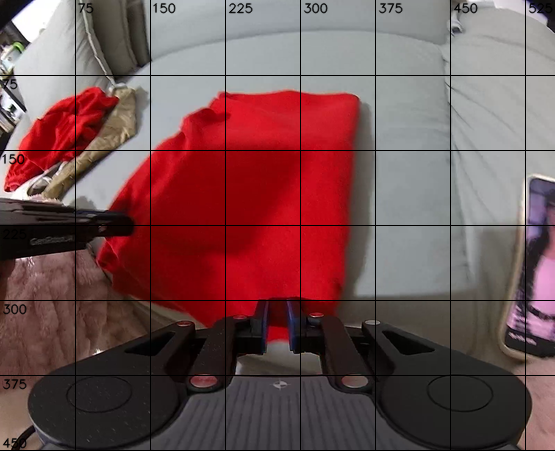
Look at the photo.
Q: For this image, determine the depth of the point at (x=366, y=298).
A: I'd estimate 18.1 cm.
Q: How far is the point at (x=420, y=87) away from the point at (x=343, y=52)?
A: They're about 15.9 cm apart.
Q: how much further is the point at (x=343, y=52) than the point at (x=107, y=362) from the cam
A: 31.1 cm more distance.
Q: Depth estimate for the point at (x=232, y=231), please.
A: The depth is 20.0 cm.
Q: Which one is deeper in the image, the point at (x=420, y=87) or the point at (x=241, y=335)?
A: The point at (x=420, y=87).
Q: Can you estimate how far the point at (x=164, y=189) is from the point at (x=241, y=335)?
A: Roughly 16.9 cm in a straight line.
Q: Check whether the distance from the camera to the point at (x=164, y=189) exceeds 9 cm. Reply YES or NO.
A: YES
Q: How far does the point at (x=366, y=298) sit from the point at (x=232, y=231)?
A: Roughly 11.5 cm in a straight line.
